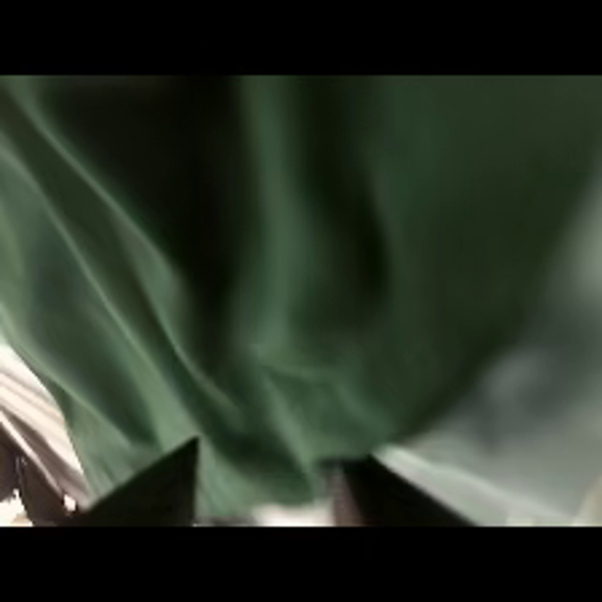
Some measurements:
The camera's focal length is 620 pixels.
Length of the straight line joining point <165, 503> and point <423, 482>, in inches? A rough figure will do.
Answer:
Best guess: 3 inches.
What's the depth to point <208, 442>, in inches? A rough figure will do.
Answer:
I'd say 8 inches.
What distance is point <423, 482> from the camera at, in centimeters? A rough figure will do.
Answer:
16 centimeters or so.
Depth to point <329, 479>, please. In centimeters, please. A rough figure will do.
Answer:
I'd estimate 18 centimeters.
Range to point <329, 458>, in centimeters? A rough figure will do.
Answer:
Point <329, 458> sits about 18 centimeters away.
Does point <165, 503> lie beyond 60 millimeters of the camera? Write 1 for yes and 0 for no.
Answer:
1
